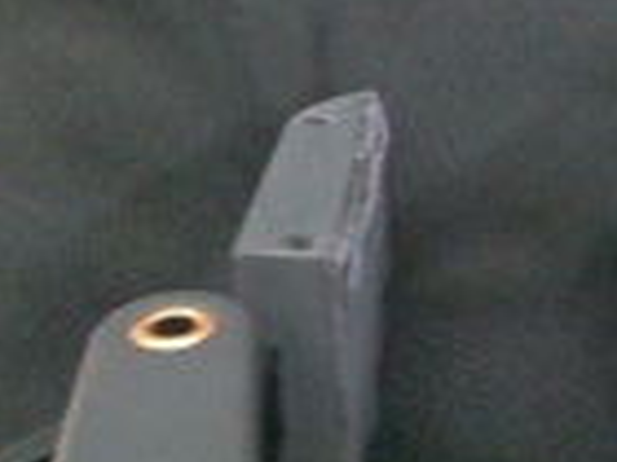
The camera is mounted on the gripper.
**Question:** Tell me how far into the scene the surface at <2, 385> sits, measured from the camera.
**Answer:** 11.3 cm.

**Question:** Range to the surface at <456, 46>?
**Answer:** 15.0 cm.

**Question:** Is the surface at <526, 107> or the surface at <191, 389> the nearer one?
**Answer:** The surface at <191, 389>.

